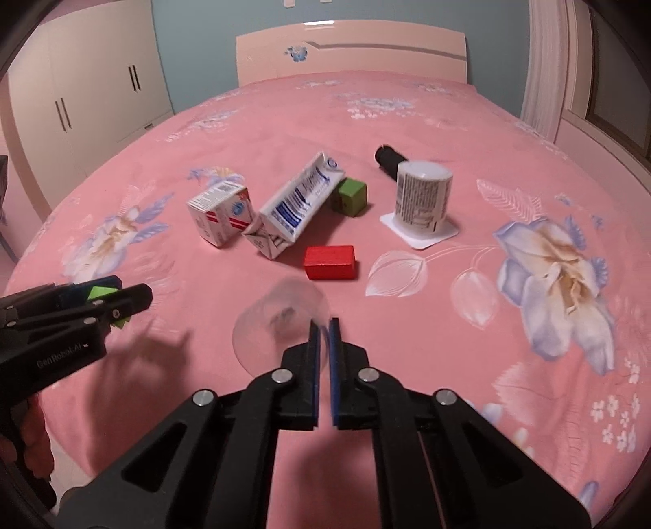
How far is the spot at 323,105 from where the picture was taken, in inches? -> 25.7 inches.
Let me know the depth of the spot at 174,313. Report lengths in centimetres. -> 18.5 centimetres.
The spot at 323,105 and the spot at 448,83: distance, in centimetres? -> 123.8 centimetres.
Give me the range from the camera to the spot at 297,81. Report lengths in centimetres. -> 124.6 centimetres.
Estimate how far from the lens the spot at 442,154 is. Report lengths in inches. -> 13.7 inches.
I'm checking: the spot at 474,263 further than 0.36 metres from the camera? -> No.
